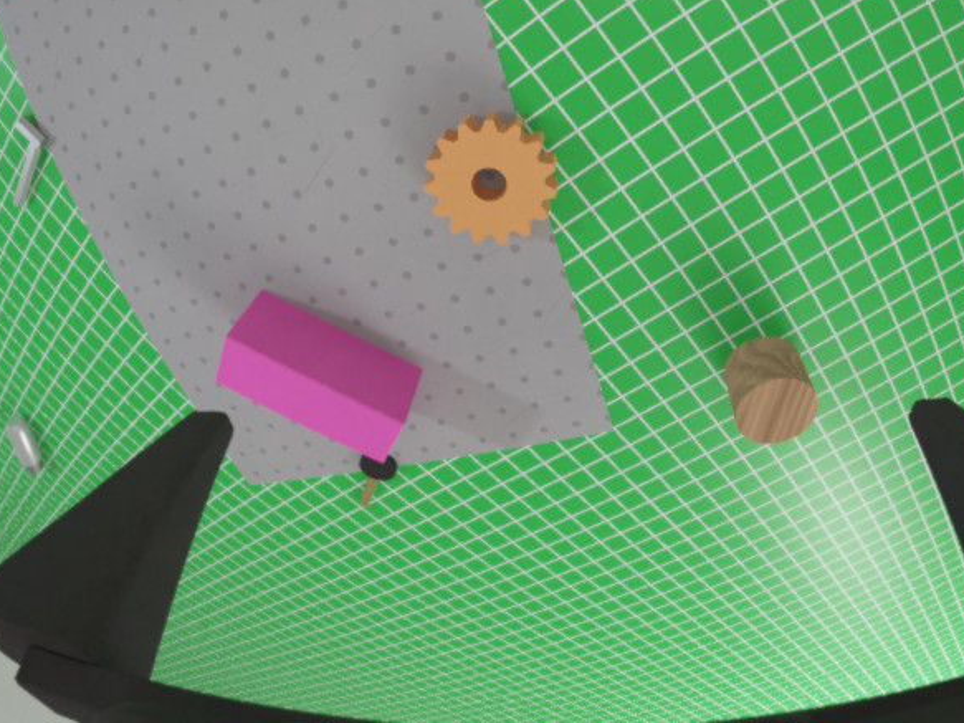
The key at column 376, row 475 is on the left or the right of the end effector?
Left
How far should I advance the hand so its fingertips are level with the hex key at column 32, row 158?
Around 18.6 centimetres
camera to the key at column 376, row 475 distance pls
Around 36.0 centimetres
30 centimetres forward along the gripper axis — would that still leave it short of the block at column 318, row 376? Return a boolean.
False
